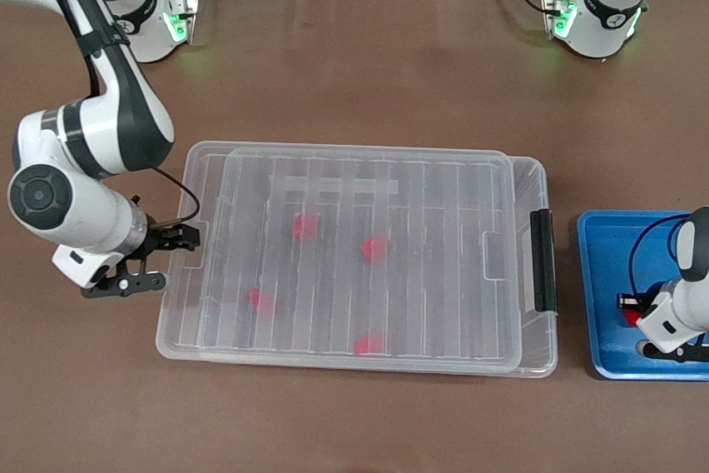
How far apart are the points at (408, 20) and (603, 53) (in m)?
0.463
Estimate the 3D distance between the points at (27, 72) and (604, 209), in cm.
134.9
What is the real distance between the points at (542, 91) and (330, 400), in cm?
82.6
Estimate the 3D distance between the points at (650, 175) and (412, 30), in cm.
63.1
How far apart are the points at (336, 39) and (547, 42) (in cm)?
50.4
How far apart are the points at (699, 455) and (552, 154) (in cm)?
63.3
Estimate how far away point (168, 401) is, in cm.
103.3
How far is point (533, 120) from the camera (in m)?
1.229
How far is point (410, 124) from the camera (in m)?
1.237
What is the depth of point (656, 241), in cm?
111.8
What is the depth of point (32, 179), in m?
0.581
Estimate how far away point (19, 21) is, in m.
1.355
